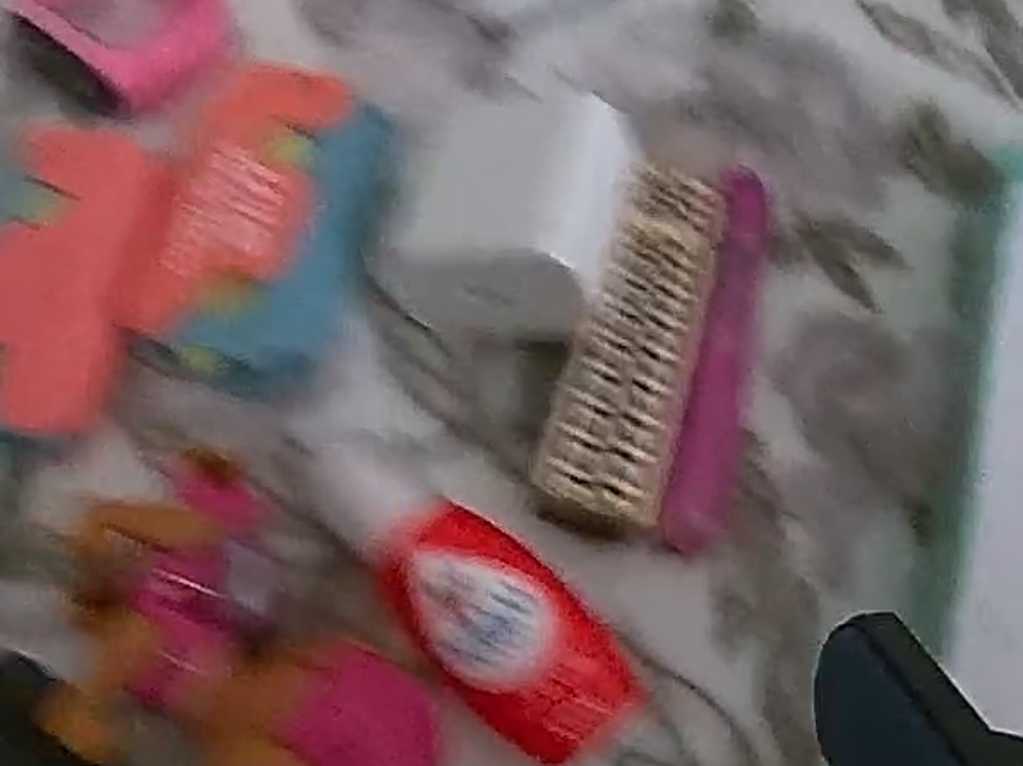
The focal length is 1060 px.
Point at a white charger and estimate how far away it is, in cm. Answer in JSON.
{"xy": [501, 230], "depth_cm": 19.5}
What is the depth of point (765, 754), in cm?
17.8
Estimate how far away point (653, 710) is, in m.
0.184
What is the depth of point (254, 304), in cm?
20.8
